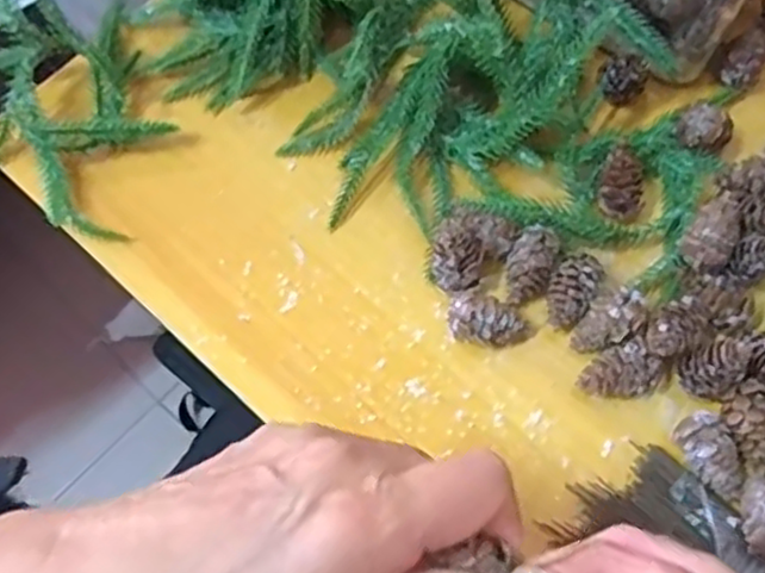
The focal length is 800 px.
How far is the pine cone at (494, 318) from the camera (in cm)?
36.3
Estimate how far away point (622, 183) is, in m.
0.37
